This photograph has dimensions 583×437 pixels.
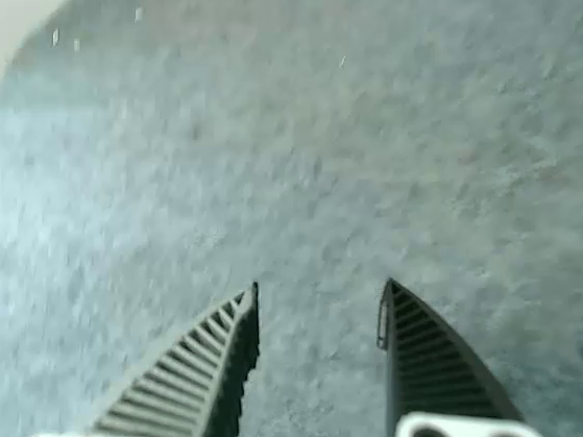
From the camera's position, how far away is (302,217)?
235 millimetres

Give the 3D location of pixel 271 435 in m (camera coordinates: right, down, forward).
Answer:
(-0.008, 0.086, 0.187)

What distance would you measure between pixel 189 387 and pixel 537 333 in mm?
143

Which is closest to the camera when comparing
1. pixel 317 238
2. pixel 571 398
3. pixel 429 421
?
pixel 429 421

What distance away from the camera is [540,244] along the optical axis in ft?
0.628

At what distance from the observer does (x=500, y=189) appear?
209 mm

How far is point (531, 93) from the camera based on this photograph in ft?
0.753

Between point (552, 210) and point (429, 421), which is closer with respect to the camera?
point (429, 421)

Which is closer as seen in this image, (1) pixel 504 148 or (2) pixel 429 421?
(2) pixel 429 421

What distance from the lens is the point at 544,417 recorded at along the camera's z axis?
0.162 m

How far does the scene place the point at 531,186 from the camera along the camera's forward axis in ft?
0.675

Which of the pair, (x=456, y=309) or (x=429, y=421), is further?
(x=456, y=309)

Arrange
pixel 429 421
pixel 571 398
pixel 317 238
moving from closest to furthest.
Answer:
pixel 429 421 → pixel 571 398 → pixel 317 238

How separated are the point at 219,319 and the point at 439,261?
0.389 feet

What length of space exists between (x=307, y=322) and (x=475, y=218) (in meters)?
0.086

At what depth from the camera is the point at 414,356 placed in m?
0.095

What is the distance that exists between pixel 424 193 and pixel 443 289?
1.87 inches

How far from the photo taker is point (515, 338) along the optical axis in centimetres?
17.7

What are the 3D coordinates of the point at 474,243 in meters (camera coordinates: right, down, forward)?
(0.078, 0.011, 0.198)

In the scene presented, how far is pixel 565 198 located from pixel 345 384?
121mm

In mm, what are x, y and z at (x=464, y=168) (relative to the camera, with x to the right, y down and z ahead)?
(81, -23, 218)

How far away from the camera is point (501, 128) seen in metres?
0.225

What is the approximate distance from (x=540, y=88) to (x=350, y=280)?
13.5 cm
